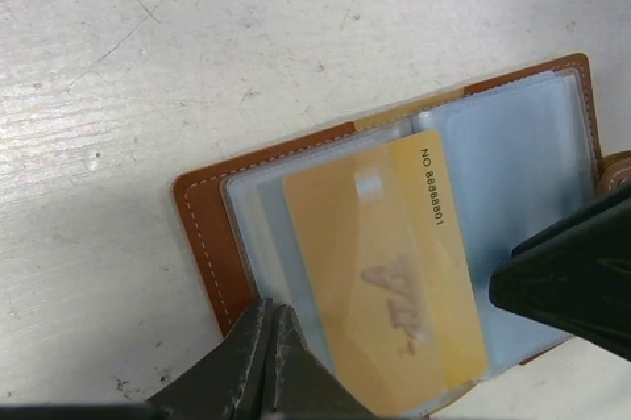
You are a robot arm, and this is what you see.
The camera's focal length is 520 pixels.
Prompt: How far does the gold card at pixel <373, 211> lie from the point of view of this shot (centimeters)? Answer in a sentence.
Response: The gold card at pixel <373, 211> has a depth from the camera of 15.8 centimeters.

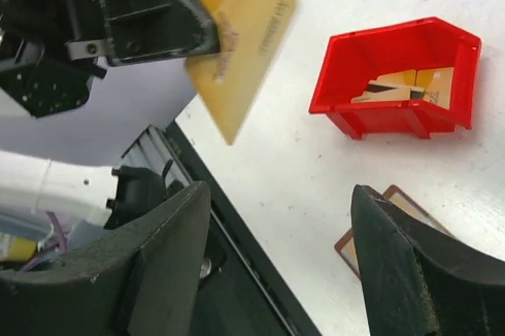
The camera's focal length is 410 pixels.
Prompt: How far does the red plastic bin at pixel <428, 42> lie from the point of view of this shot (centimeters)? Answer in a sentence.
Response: The red plastic bin at pixel <428, 42> has a depth from the camera of 48.7 centimeters.

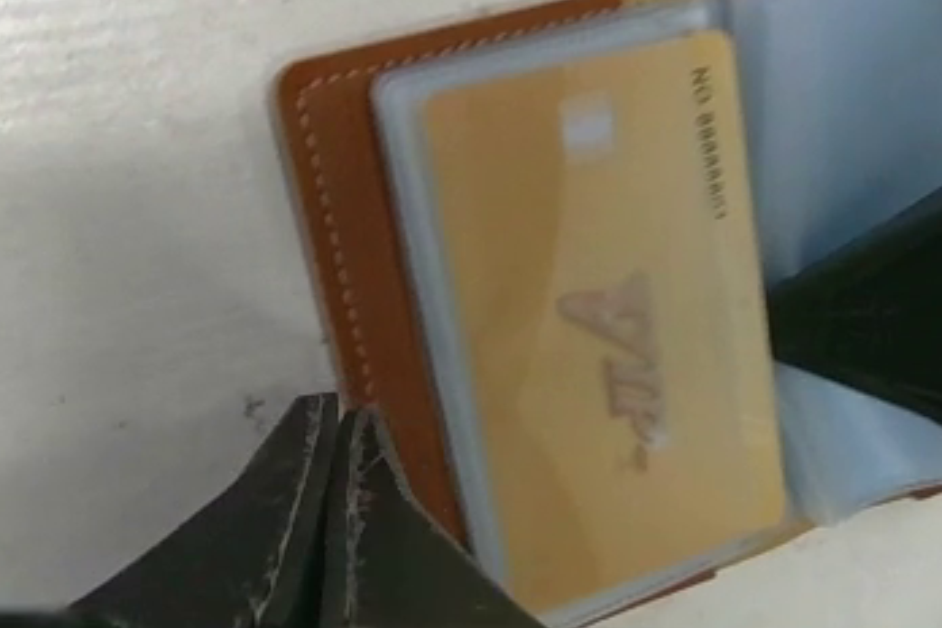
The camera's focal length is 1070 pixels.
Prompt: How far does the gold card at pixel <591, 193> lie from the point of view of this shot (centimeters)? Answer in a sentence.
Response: The gold card at pixel <591, 193> has a depth from the camera of 16.5 centimeters.

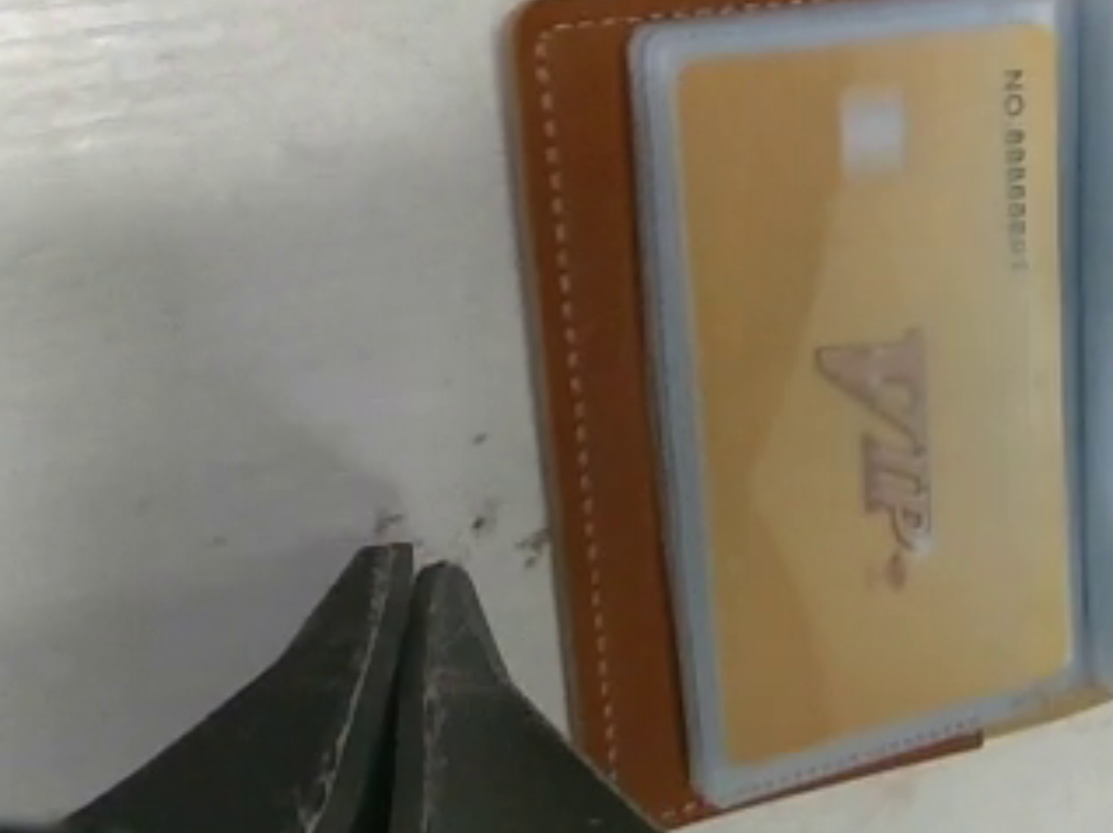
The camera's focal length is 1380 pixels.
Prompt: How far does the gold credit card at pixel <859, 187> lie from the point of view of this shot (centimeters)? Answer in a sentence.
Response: The gold credit card at pixel <859, 187> has a depth from the camera of 16.4 centimeters.

